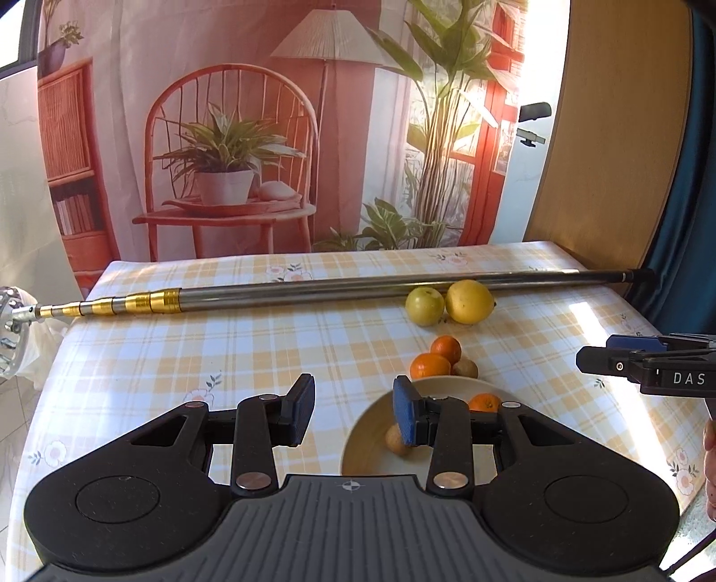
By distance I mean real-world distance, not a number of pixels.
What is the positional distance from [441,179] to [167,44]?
703 mm

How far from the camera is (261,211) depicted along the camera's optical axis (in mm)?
737

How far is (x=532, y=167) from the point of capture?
0.939m

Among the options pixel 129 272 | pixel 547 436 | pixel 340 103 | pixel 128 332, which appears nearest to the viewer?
pixel 547 436

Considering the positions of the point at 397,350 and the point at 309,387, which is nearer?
the point at 309,387

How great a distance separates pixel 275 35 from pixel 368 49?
19.1cm

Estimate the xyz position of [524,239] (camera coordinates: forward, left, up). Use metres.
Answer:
(0.733, -0.423, 0.150)

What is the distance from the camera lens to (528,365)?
34.0 centimetres

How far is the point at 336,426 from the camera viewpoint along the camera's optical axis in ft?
0.888

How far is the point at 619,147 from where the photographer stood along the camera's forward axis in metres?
0.472

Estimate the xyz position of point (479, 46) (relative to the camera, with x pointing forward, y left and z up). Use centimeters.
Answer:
(55.3, -28.9, 57.6)

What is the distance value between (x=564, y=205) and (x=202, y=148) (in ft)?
2.660

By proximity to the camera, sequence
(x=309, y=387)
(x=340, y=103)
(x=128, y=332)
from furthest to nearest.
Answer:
1. (x=340, y=103)
2. (x=128, y=332)
3. (x=309, y=387)

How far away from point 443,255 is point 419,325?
7.81 inches

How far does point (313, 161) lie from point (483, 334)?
20.61 inches

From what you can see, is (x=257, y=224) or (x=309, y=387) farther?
(x=257, y=224)

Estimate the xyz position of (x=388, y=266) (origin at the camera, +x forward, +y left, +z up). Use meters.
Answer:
(0.494, -0.055, 0.051)

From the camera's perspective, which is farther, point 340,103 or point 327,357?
point 340,103

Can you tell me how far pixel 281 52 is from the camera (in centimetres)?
52.6

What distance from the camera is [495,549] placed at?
40 mm

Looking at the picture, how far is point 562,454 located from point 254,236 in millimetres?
787

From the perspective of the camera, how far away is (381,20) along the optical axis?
508mm

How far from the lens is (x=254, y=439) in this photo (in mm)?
74
